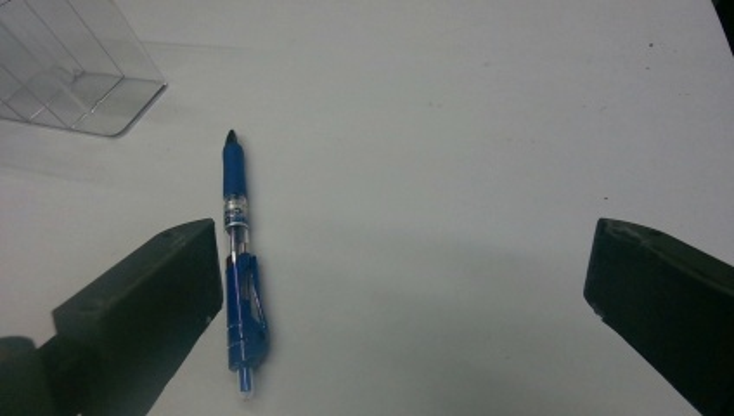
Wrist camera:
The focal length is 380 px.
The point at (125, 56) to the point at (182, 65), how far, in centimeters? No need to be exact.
4 centimetres
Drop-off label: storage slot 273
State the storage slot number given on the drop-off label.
Slot 273
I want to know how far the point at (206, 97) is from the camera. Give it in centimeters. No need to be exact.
26 centimetres
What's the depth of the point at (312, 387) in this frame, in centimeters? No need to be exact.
14 centimetres
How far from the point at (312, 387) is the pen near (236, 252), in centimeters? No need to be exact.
7 centimetres
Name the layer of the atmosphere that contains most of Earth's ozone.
The stratosphere
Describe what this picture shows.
A blue retractable pen lies on a pale surface between two dark gripper fingers, with part of a clear plastic container at the top left.
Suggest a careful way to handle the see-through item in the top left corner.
Hold it gently by its sides without squeezing hard, since thin clear plastic could crack.
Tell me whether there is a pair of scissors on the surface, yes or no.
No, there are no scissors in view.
